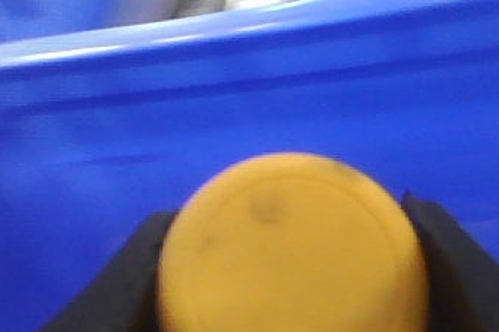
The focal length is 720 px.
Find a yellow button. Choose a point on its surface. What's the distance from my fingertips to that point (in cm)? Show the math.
Where the fingertips would meet: at (296, 261), depth ~ 11.7 cm
Yellow button: at (293, 293), depth ~ 9.7 cm
Forward = object depth - fingertip depth = 9.7 - 11.7 = -2.0 cm
Right of the fingertips ~ -0.1 cm
Down from the fingertips ~ -0.1 cm
Total distance = sqrt(forward**2 + right**2 + down**2) = sqrt((-2.0)**2 + (-0.1)**2 + (-0.1)**2) = 2.0 cm
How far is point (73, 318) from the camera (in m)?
0.082
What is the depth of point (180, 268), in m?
0.099
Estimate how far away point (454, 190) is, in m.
0.360
